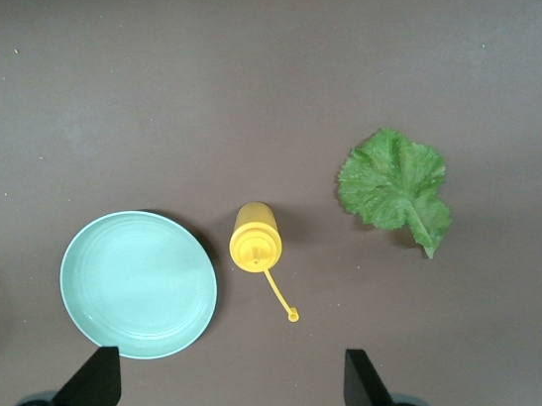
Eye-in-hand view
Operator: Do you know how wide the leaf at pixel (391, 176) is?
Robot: roughly 141 millimeters
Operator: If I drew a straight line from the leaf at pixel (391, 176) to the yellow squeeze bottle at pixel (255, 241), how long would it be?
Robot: roughly 216 millimeters
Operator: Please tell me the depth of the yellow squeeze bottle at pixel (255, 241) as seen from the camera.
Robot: roughly 335 millimeters
